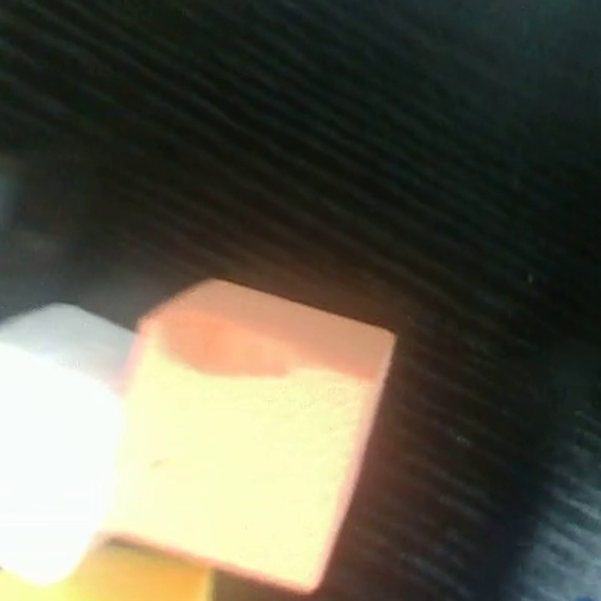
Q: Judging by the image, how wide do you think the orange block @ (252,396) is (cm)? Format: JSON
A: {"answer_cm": 3.7}
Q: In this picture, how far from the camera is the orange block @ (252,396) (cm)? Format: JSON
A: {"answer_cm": 13.9}
